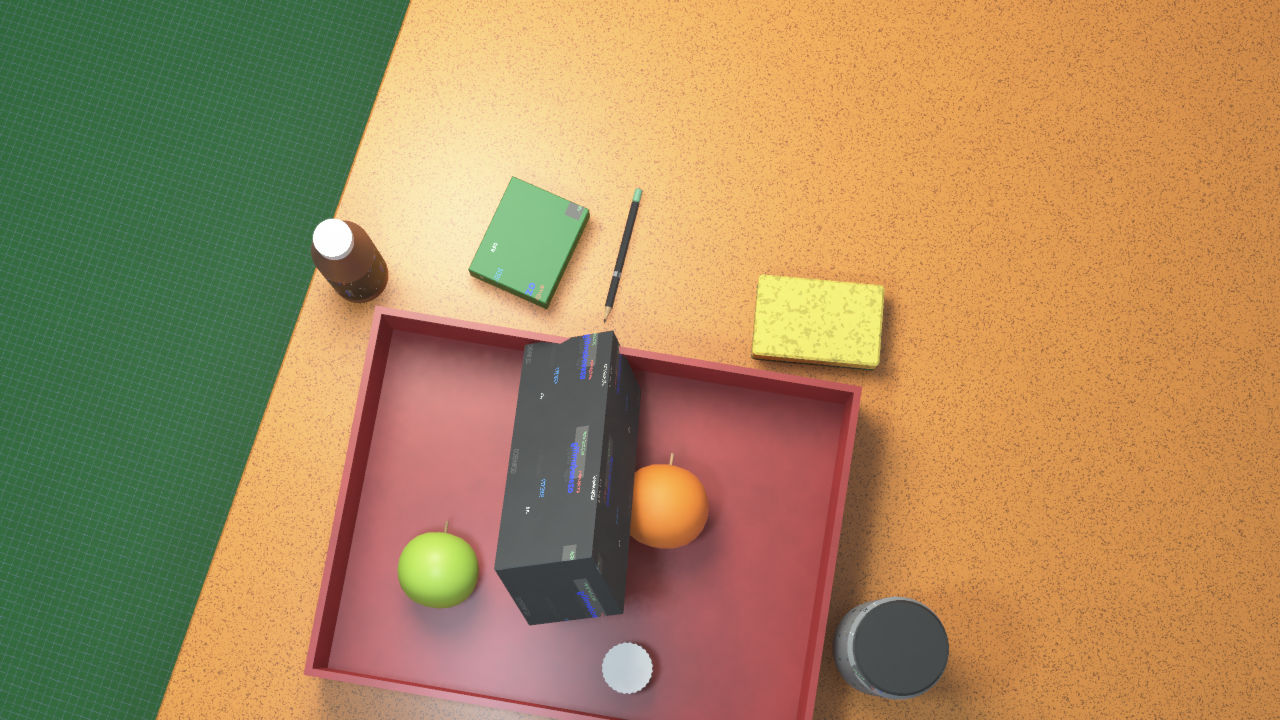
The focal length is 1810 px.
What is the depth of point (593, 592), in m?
1.347
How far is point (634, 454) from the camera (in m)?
1.465
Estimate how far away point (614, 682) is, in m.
1.469
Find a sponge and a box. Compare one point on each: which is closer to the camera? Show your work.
Sponge: at (818, 322), depth ≈ 152.0 cm
Box: at (570, 481), depth ≈ 136.8 cm
Compare the depths: 136.8 < 152.0
Answer: box
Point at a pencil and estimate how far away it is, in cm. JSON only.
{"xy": [622, 252], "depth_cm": 155.2}
